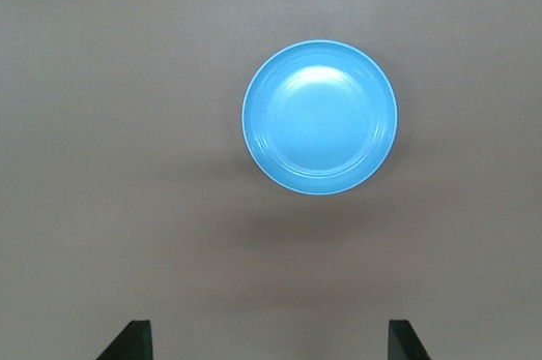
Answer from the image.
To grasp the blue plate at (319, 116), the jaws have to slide right.
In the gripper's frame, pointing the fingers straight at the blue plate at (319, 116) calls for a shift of 4.0 centimetres to the right and 10.8 centimetres up.
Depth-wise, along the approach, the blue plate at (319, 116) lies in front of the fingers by 37.3 centimetres.
